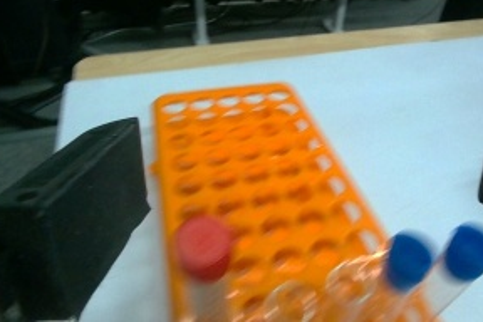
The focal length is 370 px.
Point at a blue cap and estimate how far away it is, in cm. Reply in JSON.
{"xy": [408, 264], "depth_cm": 12.8}
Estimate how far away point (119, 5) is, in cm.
174.1
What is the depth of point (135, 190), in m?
0.08
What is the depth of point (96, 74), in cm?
45.5
